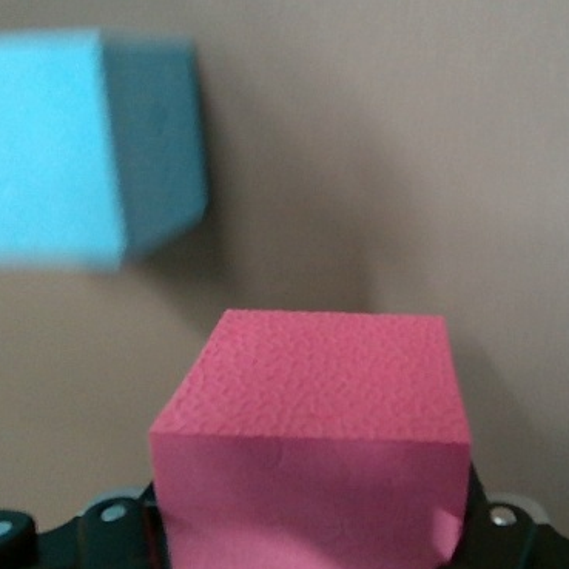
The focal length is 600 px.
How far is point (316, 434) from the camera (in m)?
0.110
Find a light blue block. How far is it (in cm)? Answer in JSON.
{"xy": [53, 144], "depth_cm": 15.8}
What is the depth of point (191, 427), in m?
0.112
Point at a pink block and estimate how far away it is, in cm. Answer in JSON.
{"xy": [309, 446], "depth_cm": 11.0}
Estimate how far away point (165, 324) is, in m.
0.240
